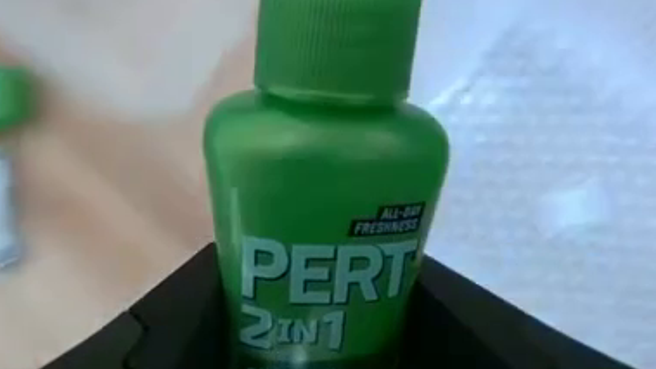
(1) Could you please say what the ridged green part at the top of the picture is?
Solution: It is the cap of a green bottle.
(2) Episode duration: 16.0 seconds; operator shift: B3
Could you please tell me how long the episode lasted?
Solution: The episode lasted 16.0 seconds.
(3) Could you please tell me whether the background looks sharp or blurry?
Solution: Blurry and out of focus
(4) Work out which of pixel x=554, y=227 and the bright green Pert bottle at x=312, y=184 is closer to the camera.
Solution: the bright green Pert bottle at x=312, y=184
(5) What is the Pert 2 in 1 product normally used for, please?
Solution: Washing and conditioning hair
